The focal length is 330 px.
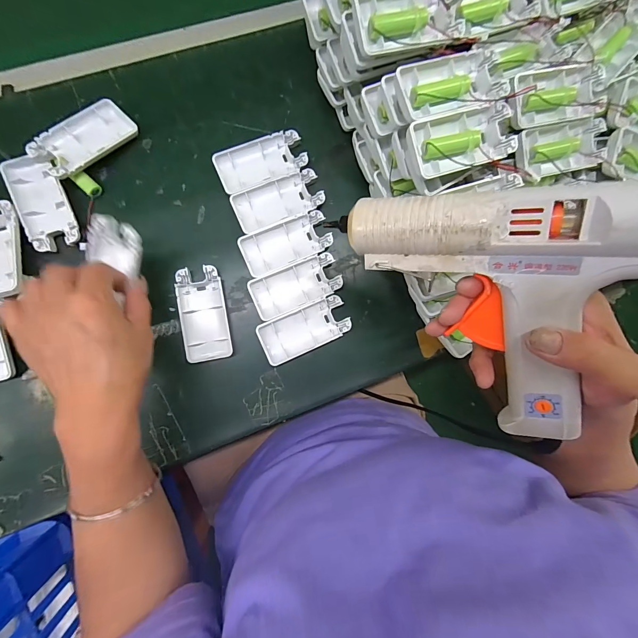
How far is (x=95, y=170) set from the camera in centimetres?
33.7

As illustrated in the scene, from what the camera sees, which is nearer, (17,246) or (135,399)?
(135,399)

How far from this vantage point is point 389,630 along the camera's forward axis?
0.17m

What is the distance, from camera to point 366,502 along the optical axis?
0.777ft

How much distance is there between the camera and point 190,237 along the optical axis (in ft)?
1.14

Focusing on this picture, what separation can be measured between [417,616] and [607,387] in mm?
162

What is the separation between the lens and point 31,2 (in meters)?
0.36

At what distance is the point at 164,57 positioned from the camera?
35.3cm

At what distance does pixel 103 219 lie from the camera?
0.906ft

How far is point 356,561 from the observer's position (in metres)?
0.20

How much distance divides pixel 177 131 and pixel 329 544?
40.4 cm

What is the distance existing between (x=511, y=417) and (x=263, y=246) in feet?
0.89

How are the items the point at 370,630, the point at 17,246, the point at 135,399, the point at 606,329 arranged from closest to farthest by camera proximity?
the point at 370,630, the point at 606,329, the point at 135,399, the point at 17,246

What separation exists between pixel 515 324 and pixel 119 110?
0.42 m

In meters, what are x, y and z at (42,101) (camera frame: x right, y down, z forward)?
(-0.281, -0.221, 0.337)

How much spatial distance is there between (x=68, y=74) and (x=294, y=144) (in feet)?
0.79

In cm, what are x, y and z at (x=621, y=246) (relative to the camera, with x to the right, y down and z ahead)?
(14.9, -3.6, 16.4)

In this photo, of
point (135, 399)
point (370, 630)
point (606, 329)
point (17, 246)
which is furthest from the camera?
point (17, 246)

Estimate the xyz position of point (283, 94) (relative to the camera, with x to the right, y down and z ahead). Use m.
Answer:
(-0.040, -0.249, 0.368)

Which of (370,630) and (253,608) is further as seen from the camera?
(253,608)

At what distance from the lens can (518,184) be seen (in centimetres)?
29.8

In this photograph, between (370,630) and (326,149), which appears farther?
(326,149)

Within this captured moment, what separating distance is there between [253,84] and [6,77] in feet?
0.81
